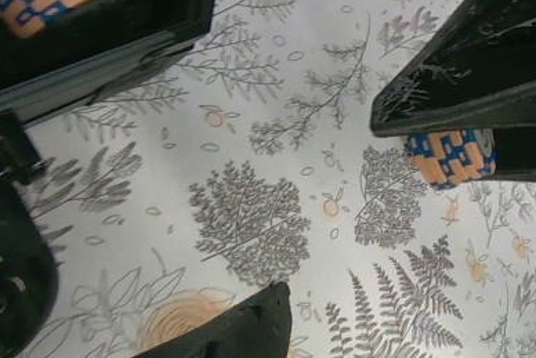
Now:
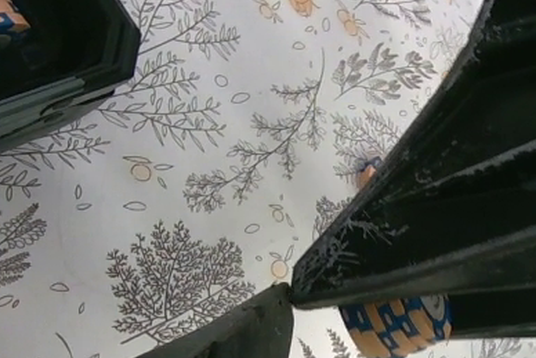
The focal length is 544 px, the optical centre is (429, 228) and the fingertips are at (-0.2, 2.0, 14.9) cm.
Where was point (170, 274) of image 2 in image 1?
[239, 206]
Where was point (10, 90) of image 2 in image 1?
[118, 42]
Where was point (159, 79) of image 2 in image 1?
[227, 39]
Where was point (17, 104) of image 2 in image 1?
[125, 52]
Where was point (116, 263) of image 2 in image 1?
[196, 194]
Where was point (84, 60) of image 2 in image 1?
[172, 17]
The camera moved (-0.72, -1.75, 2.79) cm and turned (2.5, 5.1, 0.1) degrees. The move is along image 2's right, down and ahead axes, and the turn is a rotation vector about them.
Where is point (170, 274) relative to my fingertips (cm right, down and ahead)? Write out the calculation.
Same point in image 1: (239, 206)
Lens distortion: small
With the camera's turn undone = (239, 206) rotated by (-2.5, -5.1, -0.1) degrees = (183, 230)
Parallax in y = 230 - 274 = -44 px
Pixels from centre = 230 - 228 = 2 px
Depth = (focal length * move down - pixels from centre * move ahead) / parallax = (544 * (-1.75) - 2 * 2.79) / (-44) = (-952 - 5.58) / (-44) = -957.58 / (-44) = 21.8 cm
Right of the camera = (x - centre x) * depth / focal length = (170 - 429) * 21.8 / 544 = -10.4 cm
Down from the camera = (y - centre y) * depth / focal length = (274 - 228) * 21.8 / 544 = 1.8 cm
From the fingertips = (right, down, depth) - fingertips = (-10.4, 1.8, 21.8) - (-0.2, 2.0, 14.9) = (-10.2, -0.2, 6.9) cm
Would closing now pinch that exact spot? no
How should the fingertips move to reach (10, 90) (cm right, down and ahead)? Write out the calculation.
Same point in image 1: (118, 42)
Lens distortion: small
With the camera's turn undone = (118, 42) rotated by (-2.5, -5.1, -0.1) degrees = (55, 59)
Parallax in x = 55 - 10 = 45 px
Pixels from centre = 55 - 429 = -374 px
Depth = (focal length * move right - pixels from centre * move ahead) / parallax = (544 * (-0.72) - (-374) * 2.79) / 45 = (-391.68 - (-1043.46)) / 45 = 651.78 / 45 = 14.5 cm
Right of the camera ~ -11.4 cm
Down from the camera ~ -3.7 cm
From the fingertips = (right, down, depth) - fingertips = (-11.4, -3.7, 14.5) - (-0.2, 2.0, 14.9) = (-11.2, -5.7, -0.4) cm
Would closing now pinch that exact spot? no
